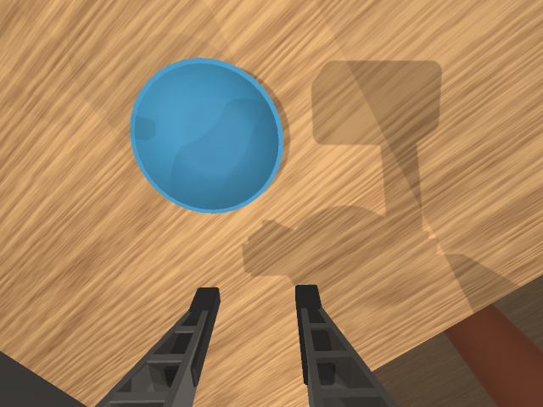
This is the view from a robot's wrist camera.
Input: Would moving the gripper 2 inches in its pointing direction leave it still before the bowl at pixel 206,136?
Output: yes
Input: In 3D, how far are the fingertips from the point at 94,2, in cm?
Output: 21 centimeters
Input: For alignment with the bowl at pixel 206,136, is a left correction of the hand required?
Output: yes
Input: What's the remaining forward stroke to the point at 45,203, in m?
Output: 0.12 meters
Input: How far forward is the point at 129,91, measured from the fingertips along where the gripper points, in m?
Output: 0.12 meters
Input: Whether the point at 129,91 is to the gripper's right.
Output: no
